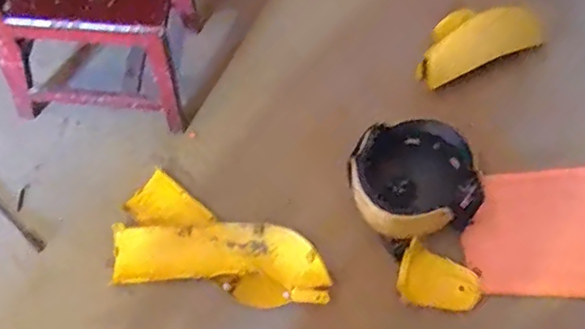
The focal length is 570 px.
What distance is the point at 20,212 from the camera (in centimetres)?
108.6

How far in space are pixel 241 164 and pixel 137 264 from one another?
10.64 inches

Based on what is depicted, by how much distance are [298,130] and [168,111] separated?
254 millimetres

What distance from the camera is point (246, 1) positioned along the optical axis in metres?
1.414

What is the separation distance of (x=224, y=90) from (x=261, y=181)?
22.5cm

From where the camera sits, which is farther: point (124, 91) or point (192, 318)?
point (124, 91)

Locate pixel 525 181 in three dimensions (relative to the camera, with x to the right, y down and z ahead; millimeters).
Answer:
(458, 34, 1128)

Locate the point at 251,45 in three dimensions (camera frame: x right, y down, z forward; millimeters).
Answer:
(-96, -277, 1340)

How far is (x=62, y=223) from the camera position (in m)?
1.080

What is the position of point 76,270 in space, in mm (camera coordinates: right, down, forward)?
(-390, 191, 1037)

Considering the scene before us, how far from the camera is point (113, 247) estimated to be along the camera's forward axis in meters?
1.045

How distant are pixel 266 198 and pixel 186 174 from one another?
0.166 metres

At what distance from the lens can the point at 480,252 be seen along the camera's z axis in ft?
3.517

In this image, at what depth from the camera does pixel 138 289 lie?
1025mm

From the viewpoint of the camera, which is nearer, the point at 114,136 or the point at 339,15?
the point at 114,136

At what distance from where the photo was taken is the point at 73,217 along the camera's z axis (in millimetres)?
1082

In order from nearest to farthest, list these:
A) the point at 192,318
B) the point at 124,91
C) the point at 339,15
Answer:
the point at 192,318 < the point at 124,91 < the point at 339,15

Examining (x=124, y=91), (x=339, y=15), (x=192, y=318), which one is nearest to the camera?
(x=192, y=318)

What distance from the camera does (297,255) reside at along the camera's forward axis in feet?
3.329

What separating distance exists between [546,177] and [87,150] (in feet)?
2.946

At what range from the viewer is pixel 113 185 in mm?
1098

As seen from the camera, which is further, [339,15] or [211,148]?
[339,15]

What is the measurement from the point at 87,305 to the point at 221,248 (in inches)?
10.02
